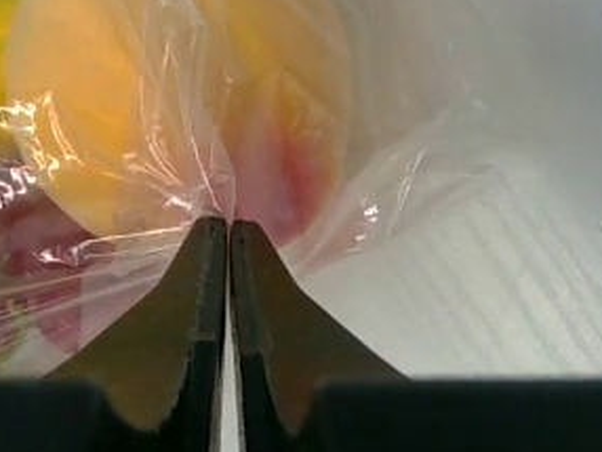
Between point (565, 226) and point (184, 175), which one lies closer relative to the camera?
point (184, 175)

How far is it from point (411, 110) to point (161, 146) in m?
0.07

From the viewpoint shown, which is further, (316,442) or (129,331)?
(129,331)

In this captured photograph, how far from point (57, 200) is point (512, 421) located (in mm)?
145

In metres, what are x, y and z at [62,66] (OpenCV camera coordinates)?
(-0.048, -0.032, 0.161)

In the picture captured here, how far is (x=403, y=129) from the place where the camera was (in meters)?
0.20

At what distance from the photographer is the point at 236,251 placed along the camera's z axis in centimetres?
12.9

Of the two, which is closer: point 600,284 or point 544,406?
point 544,406

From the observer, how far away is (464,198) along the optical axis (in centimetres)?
20.7

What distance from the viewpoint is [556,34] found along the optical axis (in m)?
0.19

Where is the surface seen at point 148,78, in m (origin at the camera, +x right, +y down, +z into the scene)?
(-0.030, -0.029, 0.158)

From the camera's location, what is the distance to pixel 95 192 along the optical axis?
0.533 feet

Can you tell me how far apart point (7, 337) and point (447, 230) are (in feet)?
0.36

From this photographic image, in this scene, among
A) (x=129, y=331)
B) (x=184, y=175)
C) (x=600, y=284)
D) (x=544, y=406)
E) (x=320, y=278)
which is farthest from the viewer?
(x=320, y=278)

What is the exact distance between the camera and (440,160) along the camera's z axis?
205 millimetres

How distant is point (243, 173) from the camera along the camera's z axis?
16.1 cm

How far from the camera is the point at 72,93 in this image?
0.527 ft

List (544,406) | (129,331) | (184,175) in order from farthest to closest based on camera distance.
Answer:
(184,175)
(129,331)
(544,406)

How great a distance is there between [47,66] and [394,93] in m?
0.09

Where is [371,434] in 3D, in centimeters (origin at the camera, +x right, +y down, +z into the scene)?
(0.3, 0.8, 3.4)

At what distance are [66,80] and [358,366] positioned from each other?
10.1 cm

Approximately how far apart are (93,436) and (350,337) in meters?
0.06

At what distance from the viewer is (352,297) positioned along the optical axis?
0.751 ft
